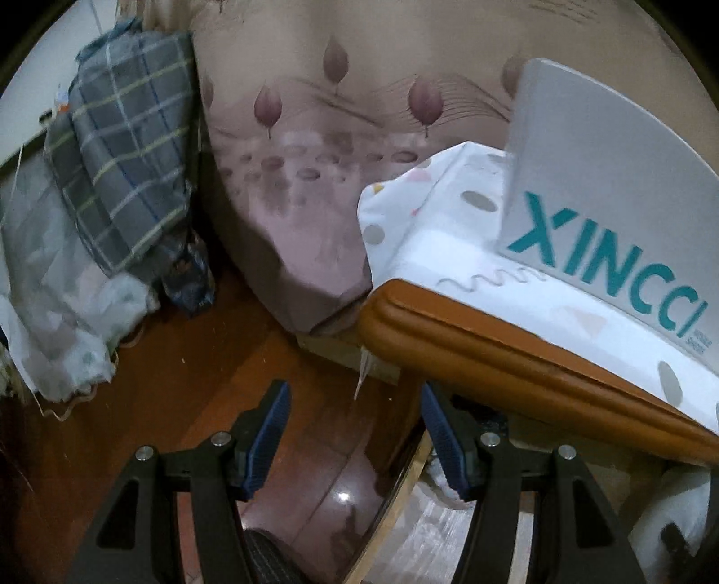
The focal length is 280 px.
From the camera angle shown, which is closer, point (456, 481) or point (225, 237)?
point (456, 481)

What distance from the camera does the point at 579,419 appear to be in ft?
0.29

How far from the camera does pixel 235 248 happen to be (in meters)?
0.70

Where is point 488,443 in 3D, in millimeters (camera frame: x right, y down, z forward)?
(42, 42, 72)

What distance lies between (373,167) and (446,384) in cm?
41.9

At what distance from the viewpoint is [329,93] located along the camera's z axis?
35.2 centimetres

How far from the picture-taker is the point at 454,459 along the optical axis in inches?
2.87

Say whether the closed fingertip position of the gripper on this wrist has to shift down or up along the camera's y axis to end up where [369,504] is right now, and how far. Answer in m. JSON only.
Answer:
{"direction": "down", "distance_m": 0.340}

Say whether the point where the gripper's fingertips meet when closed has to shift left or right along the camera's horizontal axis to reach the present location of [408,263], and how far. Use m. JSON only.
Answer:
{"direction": "right", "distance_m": 0.027}

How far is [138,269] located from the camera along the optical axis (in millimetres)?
595

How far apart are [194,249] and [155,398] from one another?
0.43 m

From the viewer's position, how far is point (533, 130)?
0.289 feet

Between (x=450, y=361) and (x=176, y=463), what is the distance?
0.368 ft

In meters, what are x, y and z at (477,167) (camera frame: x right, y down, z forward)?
(0.133, -0.154, 0.250)

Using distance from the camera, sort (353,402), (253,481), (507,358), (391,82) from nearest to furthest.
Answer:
(253,481) < (507,358) < (391,82) < (353,402)

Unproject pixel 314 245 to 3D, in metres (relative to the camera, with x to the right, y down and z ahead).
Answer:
(-0.075, -0.119, 0.499)

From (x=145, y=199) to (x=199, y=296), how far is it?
34.6 centimetres

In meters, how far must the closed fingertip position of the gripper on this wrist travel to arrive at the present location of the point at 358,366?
0.49

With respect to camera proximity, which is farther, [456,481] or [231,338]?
[231,338]

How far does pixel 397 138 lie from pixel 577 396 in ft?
1.45

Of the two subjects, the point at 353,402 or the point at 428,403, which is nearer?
the point at 428,403

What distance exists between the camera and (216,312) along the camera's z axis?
0.77 meters

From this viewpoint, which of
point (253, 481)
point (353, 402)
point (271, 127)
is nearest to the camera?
point (253, 481)

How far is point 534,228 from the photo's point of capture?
0.397 feet

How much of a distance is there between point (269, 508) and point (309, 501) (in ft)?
0.28

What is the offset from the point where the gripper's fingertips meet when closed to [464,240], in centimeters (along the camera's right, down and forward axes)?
(6.5, -7.5, 1.9)

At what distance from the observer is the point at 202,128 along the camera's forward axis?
0.62 m
